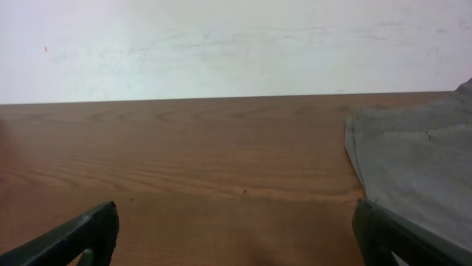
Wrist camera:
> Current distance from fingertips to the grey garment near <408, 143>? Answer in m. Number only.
0.396
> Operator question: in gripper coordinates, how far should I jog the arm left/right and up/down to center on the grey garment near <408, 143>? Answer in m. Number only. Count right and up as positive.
[0.276, -0.102]
